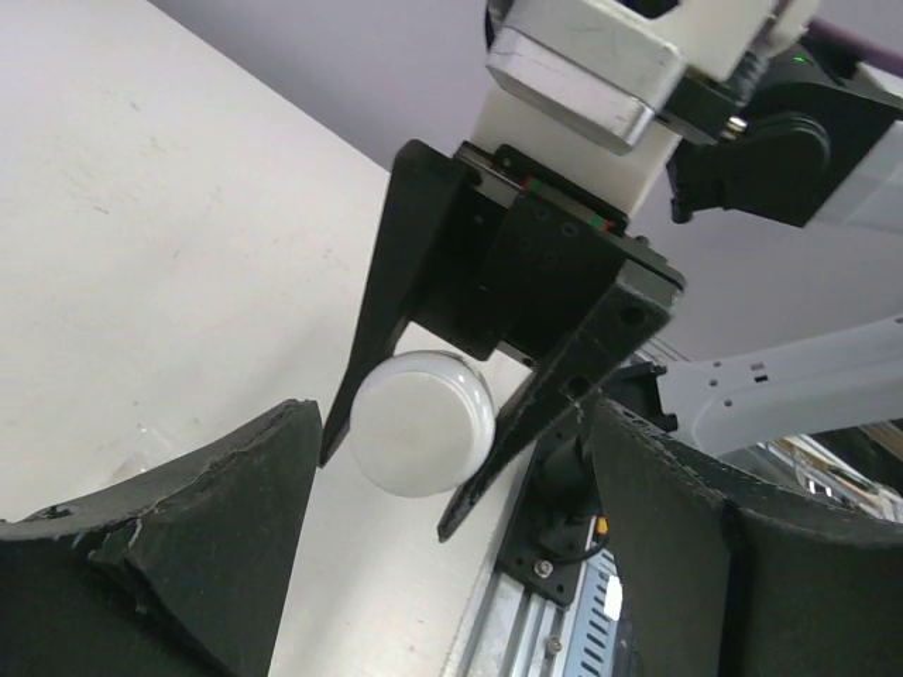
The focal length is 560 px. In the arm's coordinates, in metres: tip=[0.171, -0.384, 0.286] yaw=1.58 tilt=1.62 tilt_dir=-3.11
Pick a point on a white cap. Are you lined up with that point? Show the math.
White cap: at (421, 430)
Where the gripper would land if it went straight down: (408, 462)
Error right in the picture ~ 0.001 m
Error up in the picture ~ 0.007 m
Picture right, in the arm's axes = (cos(yaw), sin(yaw)) = (cos(1.58), sin(1.58)) = (-0.009, 1.000)
Picture up, in the arm's axes = (-sin(yaw), cos(yaw)) = (-1.000, -0.009)
Move = error right * picture right + error up * picture up = 0.001 * (-0.009, 1.000) + 0.007 * (-1.000, -0.009) = (-0.007, 0.001) m
Target = tip + move = (0.171, -0.384) + (-0.007, 0.001) = (0.164, -0.383) m
Length of the move = sqrt((-0.007)**2 + 0.001**2) = 0.007 m
Lined up (within 0.02 m)? 0.007 < 0.02, so yes
